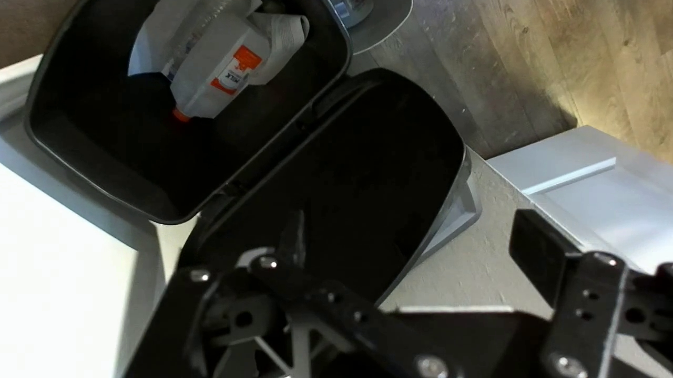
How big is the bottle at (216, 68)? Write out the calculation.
Real size ≈ 25.4 cm
Edges: (177, 118), (252, 24)
Size in pixels = √((252 − 177)² + (118 − 24)²) = 120 px
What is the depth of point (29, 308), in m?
0.42
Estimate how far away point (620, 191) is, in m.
1.05
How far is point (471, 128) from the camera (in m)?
1.28
